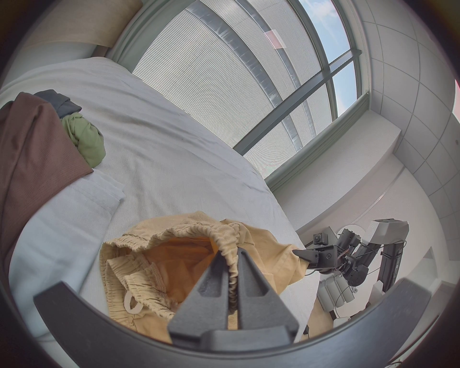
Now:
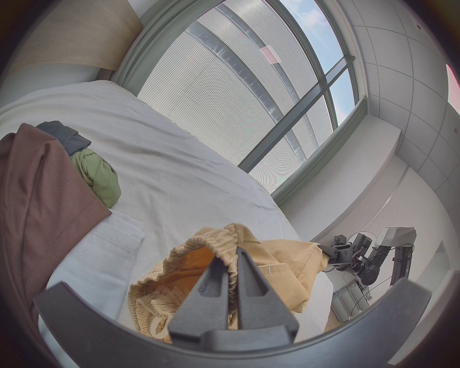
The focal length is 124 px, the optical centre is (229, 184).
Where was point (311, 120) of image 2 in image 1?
[311, 108]
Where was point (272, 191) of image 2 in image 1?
[265, 176]
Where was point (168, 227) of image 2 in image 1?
[151, 192]
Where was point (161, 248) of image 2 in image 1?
[141, 211]
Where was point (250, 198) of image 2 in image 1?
[242, 178]
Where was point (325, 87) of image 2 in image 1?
[328, 75]
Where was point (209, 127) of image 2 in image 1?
[205, 106]
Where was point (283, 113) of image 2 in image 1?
[283, 98]
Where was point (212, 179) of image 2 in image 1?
[203, 155]
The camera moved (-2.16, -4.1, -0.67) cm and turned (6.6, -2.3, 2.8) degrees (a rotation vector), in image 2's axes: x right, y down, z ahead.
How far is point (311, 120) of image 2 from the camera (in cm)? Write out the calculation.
Same point in image 1: (311, 108)
Lens distortion: too large to triangulate
Depth by eye: about 137.9 cm
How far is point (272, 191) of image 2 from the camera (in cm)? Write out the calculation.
Same point in image 1: (265, 176)
Lens distortion: small
Corrected for the turn = (265, 176) rotated by (-6.6, 2.3, -2.8) degrees = (270, 188)
Shift in y = 188 - 191 = -3 px, too small to triangulate
Depth by eye: about 193.2 cm
